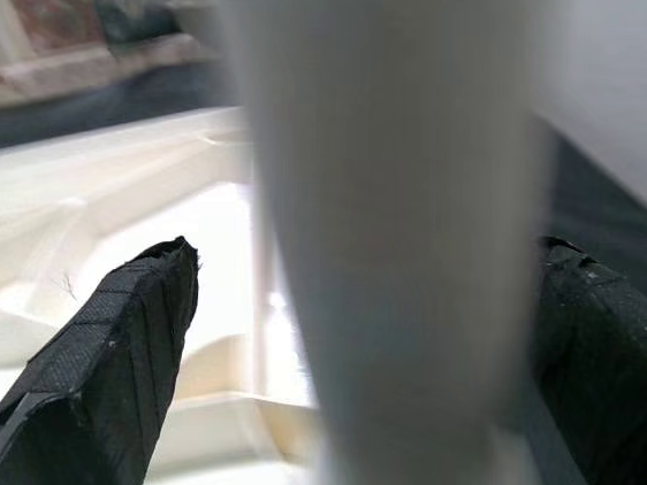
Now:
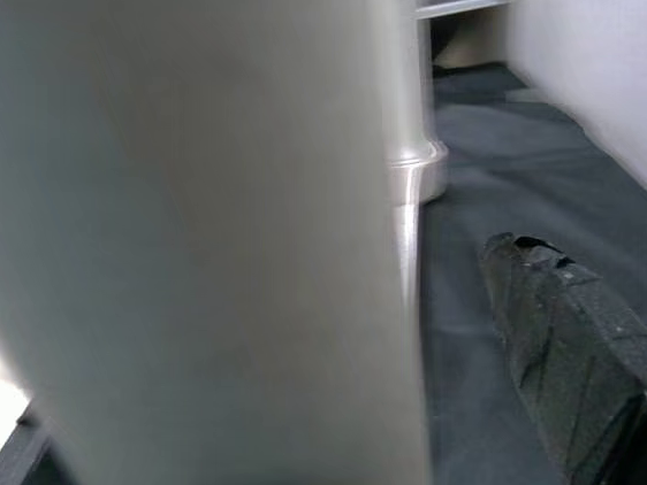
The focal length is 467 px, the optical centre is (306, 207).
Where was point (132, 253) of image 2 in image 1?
out of view
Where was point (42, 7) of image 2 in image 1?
out of view
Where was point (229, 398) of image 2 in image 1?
out of view
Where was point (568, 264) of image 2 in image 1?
on the gripper
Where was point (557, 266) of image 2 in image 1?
on the gripper
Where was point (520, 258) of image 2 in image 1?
on the gripper
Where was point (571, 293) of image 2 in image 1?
on the gripper
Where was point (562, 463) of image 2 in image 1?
on the gripper
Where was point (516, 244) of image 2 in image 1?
on the gripper
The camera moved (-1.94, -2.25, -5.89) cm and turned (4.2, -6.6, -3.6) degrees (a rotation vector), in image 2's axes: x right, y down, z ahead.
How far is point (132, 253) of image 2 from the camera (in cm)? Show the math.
Same point in image 1: out of view, so can't triangulate
Estimated depth: about 5.7 cm
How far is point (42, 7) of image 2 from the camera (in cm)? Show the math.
Same point in image 1: out of view, so can't triangulate
Estimated depth: about 4.8 cm
